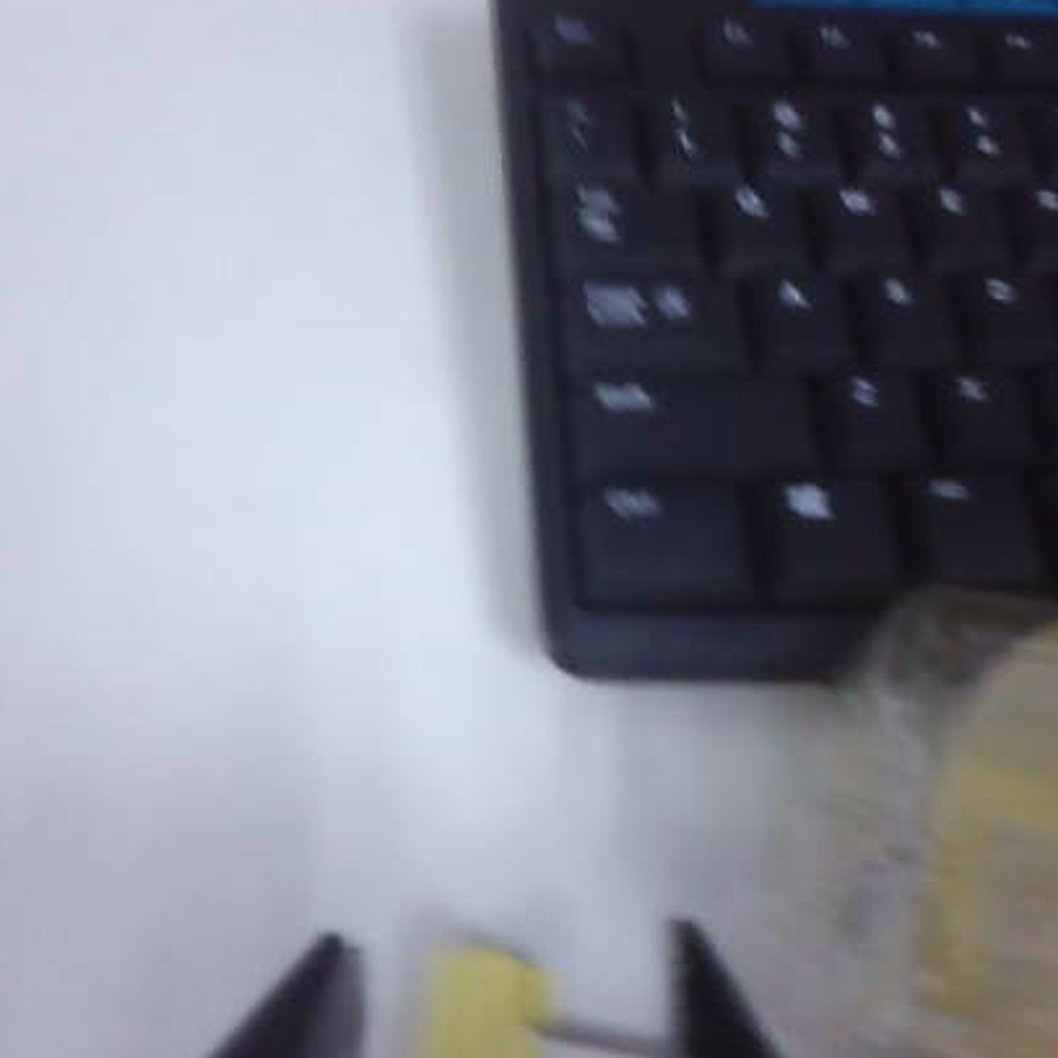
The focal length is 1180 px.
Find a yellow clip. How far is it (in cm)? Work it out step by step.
Location: (490, 999)
Endpoints: (424, 1025), (538, 1037)
Span in pixels = √((538 - 424)² + (1037 - 1025)²) = 115 px
Real span ≈ 1.5 cm
Depth = focal length · real span / span in pixels = 1180 · 1.5 / 115 = 15.4 cm
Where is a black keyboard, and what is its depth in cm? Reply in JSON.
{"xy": [1033, 289], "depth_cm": 20.5}
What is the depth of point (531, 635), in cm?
19.2
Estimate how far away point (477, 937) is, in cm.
16.7
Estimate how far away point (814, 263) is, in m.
0.202
